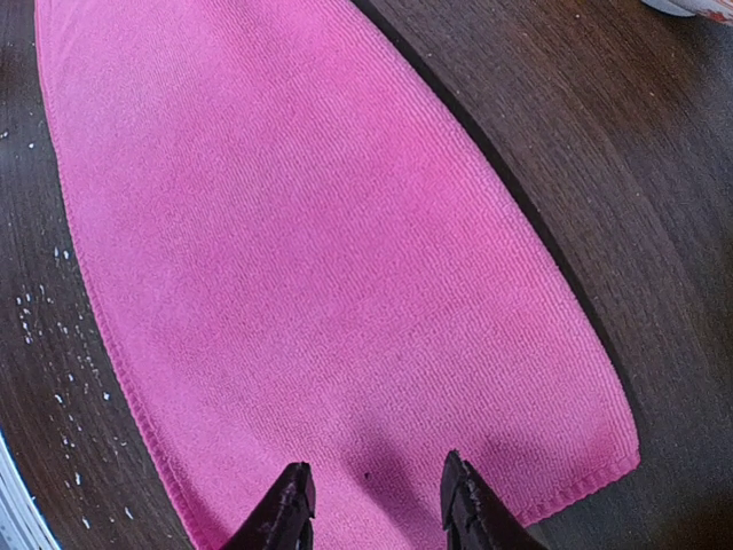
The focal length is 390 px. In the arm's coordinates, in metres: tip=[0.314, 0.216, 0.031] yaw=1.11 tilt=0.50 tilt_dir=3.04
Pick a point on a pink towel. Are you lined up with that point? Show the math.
Pink towel: pixel (324, 289)
Spot straight below the gripper: (390, 453)
Gap right in the image ≈ -0.019 m
Gap up in the image ≈ 0.051 m
Image right, in the arm's axes = (cos(yaw), sin(yaw)) = (cos(1.11), sin(1.11)) = (0.445, 0.896)
Image up, in the arm's axes = (-sin(yaw), cos(yaw)) = (-0.896, 0.445)
Move = gap right × image right + gap up × image up = -0.019 × (0.445, 0.896) + 0.051 × (-0.896, 0.445) = (-0.054, 0.006) m
Target = tip + move = (0.314, 0.216) + (-0.054, 0.006) = (0.260, 0.222) m
Length of the move = √((-0.054)² + 0.006²) = 0.054 m
Lined up (within 0.02 m)? 0.054 ≥ 0.02, so no
